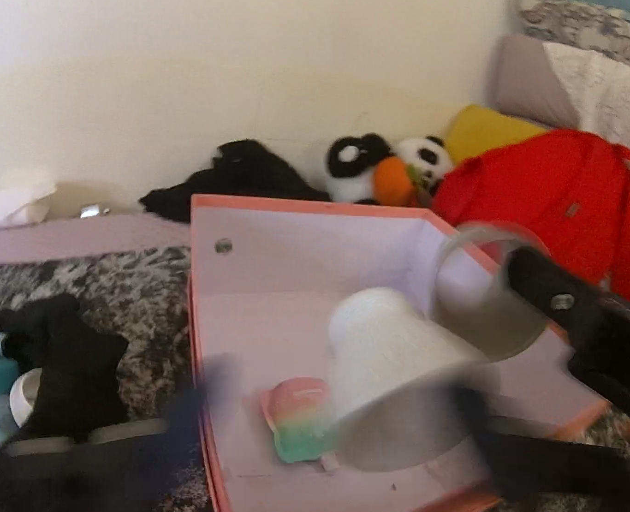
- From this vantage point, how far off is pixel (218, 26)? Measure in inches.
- 18.9 in.
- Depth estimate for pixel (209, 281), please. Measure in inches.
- 14.6 in.
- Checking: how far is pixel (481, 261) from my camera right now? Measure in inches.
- 13.1 in.
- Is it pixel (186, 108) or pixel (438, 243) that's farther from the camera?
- Pixel (186, 108).
